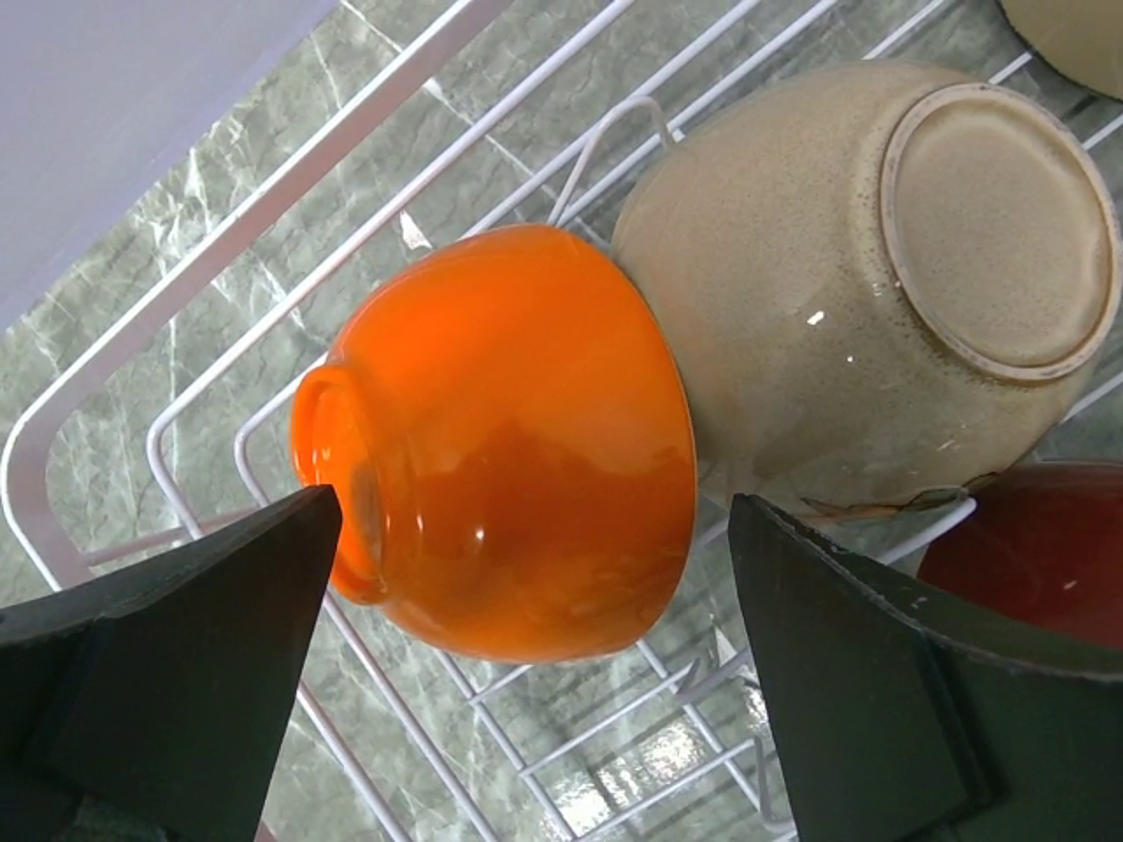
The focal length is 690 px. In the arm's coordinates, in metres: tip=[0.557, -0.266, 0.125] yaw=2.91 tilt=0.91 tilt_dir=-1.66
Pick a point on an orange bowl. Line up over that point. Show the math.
Orange bowl: at (529, 441)
Spot straight below the gripper: (531, 507)
Offset right in the picture ~ 0.003 m
Offset up in the picture ~ 0.015 m
Picture right, in the arm's axes = (cos(yaw), sin(yaw)) = (cos(2.91), sin(2.91)) = (-0.973, 0.230)
Picture up, in the arm's axes = (-sin(yaw), cos(yaw)) = (-0.230, -0.973)
Move = offset right * picture right + offset up * picture up = 0.003 * (-0.973, 0.230) + 0.015 * (-0.230, -0.973) = (-0.006, -0.014) m
Target = tip + move = (0.557, -0.266) + (-0.006, -0.014) = (0.551, -0.280) m
Length of the move = sqrt((-0.006)**2 + (-0.014)**2) = 0.015 m
Already lined up (within 0.02 m)? 0.015 < 0.02, so yes
